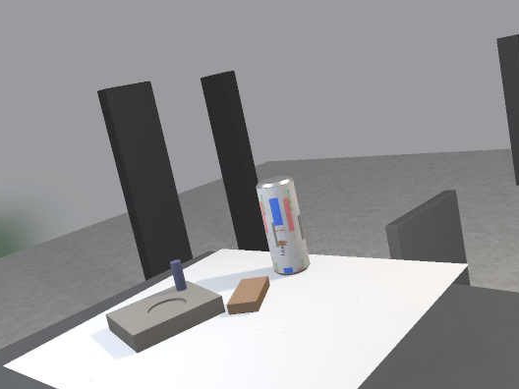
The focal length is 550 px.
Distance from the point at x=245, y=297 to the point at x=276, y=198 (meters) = 0.140
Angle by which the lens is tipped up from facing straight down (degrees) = 78
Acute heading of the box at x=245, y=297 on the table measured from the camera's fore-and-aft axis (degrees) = 14
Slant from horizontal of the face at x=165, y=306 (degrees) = 2
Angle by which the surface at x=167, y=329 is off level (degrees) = 90
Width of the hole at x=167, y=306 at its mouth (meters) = 0.050
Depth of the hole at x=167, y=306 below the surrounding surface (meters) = 0.003
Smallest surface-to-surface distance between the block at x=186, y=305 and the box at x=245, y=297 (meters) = 0.007
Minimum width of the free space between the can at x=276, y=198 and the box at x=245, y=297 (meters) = 0.031
